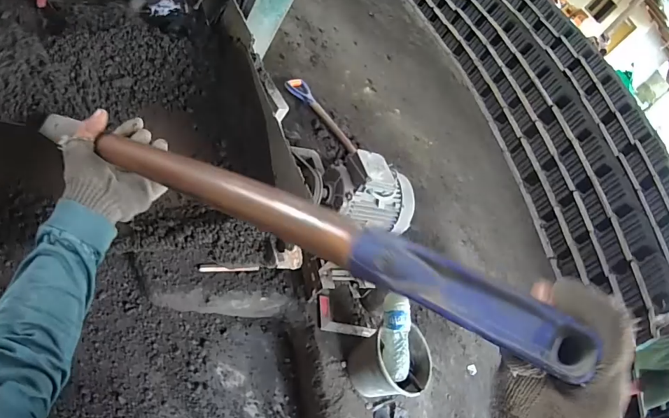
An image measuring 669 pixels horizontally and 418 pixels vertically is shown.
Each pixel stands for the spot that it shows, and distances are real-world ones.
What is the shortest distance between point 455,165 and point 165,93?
2.124 meters

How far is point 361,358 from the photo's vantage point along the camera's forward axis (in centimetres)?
139.4

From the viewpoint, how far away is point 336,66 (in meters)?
2.608

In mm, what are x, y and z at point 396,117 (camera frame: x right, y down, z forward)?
(396, -567, 2614)

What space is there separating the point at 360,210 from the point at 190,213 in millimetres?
755

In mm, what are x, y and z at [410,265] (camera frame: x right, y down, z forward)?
(49, 35, 274)

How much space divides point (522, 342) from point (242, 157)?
648 mm

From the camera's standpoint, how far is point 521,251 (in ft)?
8.435

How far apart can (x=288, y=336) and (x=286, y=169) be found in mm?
1024

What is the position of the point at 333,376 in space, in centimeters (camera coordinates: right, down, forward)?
(1.1, 55.3, 136.4)

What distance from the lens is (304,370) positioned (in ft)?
4.715

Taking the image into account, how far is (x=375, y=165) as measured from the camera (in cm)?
133.0

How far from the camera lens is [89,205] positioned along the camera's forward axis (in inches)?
15.93

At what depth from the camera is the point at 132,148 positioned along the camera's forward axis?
16.30 inches

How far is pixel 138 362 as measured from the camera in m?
1.230

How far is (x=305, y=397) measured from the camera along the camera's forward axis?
141.0 cm

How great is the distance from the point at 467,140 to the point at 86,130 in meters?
2.834
